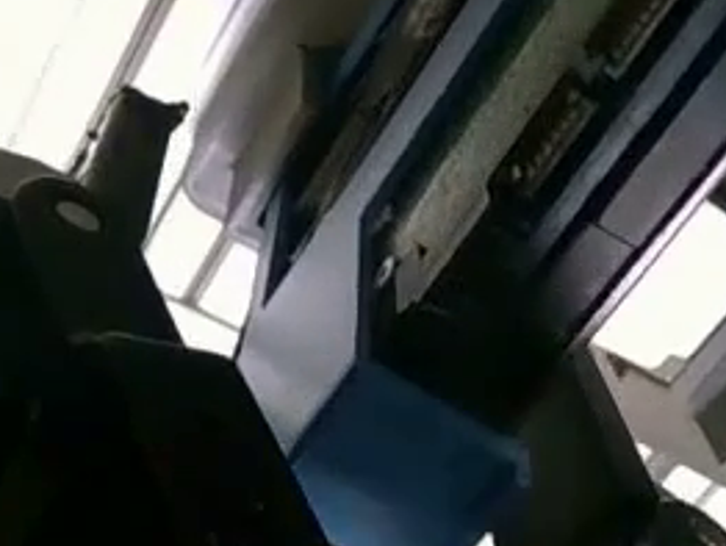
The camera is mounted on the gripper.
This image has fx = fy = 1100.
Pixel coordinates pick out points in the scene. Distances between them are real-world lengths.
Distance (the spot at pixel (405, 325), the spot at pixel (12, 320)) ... 3.8 centimeters
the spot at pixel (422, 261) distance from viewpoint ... 11.5 centimeters
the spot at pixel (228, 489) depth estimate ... 8.2 centimeters
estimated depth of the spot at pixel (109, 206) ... 11.8 centimeters
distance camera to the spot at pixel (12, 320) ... 10.0 centimeters
